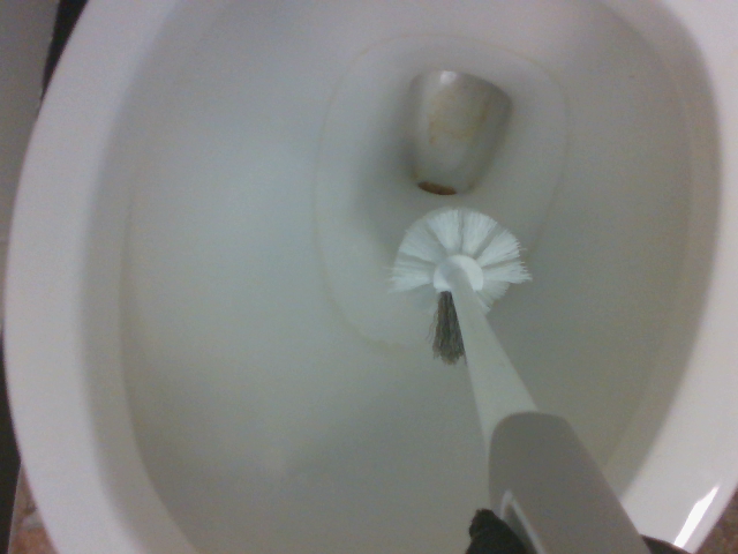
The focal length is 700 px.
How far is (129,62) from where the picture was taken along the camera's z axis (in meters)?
0.310

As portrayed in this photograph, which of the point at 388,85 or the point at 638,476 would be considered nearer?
the point at 638,476

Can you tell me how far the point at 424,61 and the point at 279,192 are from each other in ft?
0.418

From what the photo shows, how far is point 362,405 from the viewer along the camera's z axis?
0.445 m

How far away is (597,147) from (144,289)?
258mm

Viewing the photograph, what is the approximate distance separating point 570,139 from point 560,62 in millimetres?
45

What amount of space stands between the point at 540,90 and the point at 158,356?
0.270 metres

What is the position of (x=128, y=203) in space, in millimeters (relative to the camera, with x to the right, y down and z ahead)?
(-120, -32, 348)

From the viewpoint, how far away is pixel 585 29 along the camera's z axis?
347 millimetres

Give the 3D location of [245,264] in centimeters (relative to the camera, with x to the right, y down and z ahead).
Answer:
(-8.0, -0.2, 44.6)

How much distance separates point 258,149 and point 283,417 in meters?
0.165

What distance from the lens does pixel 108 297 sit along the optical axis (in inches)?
13.64

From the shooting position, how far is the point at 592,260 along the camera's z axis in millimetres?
384

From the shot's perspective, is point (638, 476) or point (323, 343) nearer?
point (638, 476)

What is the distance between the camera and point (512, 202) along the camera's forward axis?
458 millimetres

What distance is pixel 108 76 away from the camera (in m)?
0.308

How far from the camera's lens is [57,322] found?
324mm

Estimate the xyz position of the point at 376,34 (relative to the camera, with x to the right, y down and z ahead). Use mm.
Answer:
(4, -139, 417)

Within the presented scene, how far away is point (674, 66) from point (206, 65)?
21.9cm

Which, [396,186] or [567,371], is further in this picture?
[396,186]

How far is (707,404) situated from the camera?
0.980 ft
